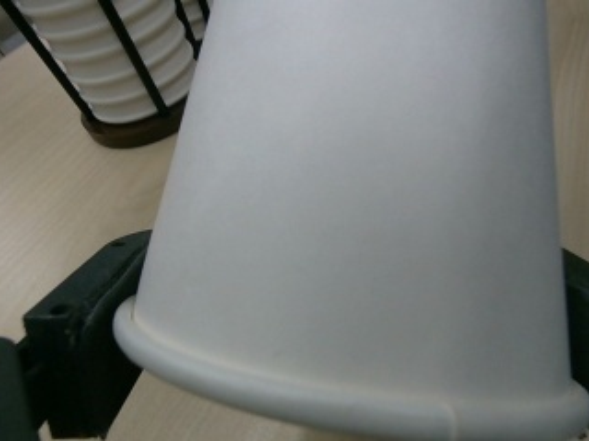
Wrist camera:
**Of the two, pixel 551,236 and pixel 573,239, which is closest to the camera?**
The nearer one is pixel 551,236.

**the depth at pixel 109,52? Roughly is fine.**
That's 0.23m.

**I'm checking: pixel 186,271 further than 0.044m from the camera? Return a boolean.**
True

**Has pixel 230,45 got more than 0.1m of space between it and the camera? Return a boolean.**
False

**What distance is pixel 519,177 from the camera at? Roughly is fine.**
0.06m or so.

